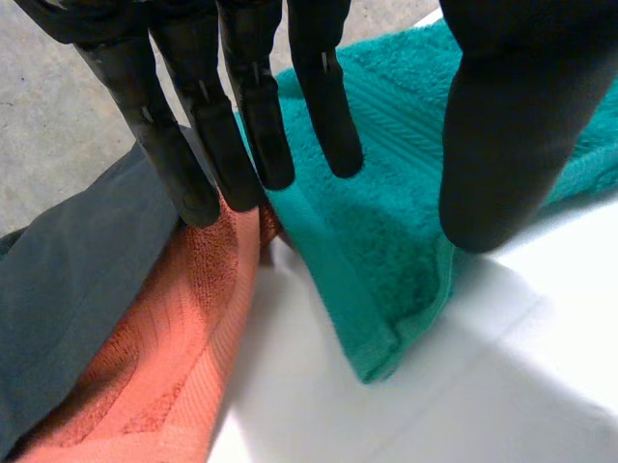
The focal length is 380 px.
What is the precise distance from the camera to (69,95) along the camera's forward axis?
1.629 feet

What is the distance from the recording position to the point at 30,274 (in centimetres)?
20.1

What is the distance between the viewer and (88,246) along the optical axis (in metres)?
0.194

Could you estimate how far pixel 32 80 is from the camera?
0.478 metres

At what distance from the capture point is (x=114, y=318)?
161 mm

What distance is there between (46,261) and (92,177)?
37.9 cm

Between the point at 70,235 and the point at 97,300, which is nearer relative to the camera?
the point at 97,300

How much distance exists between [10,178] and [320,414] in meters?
0.563

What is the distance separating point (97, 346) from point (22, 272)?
0.275 feet

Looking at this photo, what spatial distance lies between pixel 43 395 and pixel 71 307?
3.9cm

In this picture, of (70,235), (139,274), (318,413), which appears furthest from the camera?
(70,235)

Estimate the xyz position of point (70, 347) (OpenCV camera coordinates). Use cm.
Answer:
(-10.6, 5.0, 16.7)

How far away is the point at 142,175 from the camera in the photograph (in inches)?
8.48

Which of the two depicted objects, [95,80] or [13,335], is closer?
[13,335]

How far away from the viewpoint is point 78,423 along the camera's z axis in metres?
0.158

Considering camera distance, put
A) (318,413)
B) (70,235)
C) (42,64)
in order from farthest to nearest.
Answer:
(42,64) > (70,235) > (318,413)

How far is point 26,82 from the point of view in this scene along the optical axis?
47.6 centimetres

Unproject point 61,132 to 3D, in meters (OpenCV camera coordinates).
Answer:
(-0.334, -0.137, 0.504)

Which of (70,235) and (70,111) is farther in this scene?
(70,111)

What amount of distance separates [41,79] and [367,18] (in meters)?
0.490

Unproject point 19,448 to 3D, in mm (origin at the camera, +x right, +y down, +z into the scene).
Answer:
(-123, 91, 160)

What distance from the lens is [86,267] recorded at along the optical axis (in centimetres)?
18.5

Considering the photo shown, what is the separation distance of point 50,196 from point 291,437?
0.545 metres
